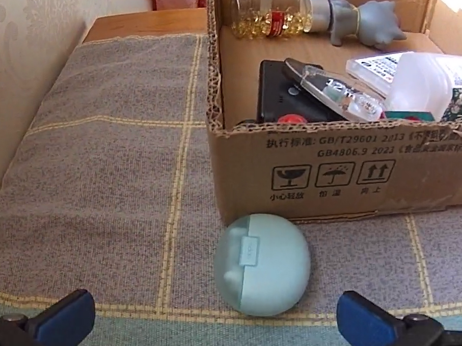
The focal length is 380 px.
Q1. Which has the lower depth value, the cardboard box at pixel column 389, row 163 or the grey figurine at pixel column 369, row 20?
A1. The cardboard box.

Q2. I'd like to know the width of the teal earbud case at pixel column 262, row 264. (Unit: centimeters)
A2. 5.1 cm.

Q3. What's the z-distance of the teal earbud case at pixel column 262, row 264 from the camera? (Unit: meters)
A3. 0.189 m.

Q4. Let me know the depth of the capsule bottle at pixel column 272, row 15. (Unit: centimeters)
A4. 31.3 cm.

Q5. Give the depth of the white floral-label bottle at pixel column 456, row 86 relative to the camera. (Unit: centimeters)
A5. 19.3 cm.

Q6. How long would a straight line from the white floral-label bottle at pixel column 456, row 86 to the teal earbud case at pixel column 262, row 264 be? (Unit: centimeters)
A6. 16.2 cm.

